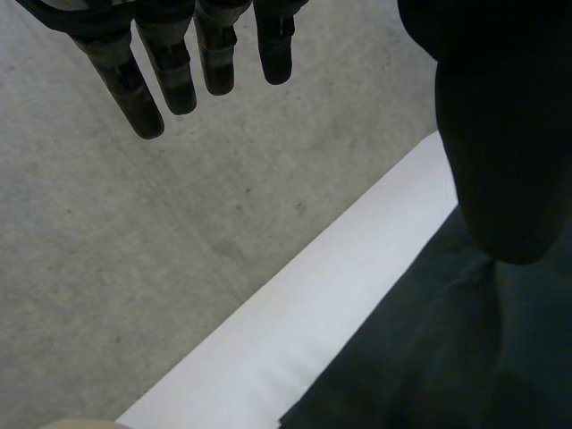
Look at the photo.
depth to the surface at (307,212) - 75.6 centimeters
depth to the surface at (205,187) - 66.8 centimeters
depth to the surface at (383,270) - 44.7 centimeters
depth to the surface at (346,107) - 82.0 centimeters
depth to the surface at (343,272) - 51.9 centimeters
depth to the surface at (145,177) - 62.4 centimeters
